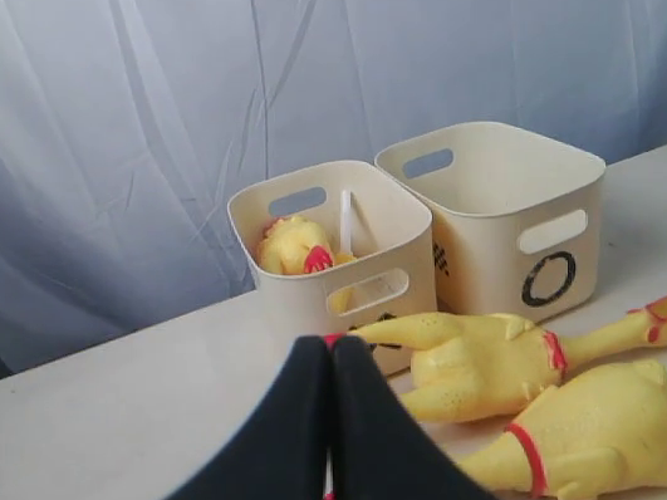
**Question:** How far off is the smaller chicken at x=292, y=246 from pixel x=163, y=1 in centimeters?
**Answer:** Close to 36.5 cm.

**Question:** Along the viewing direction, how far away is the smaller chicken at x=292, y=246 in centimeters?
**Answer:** Looks like 65.8 cm.

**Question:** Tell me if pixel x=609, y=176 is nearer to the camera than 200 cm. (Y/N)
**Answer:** Y

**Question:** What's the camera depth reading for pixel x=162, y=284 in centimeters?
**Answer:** Maybe 96.4 cm.

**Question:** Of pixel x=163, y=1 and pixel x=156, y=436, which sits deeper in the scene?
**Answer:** That would be pixel x=163, y=1.

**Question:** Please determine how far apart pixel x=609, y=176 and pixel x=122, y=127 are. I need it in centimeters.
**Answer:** Roughly 70.0 cm.

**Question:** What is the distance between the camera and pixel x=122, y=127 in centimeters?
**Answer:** I'd say 82.2 cm.

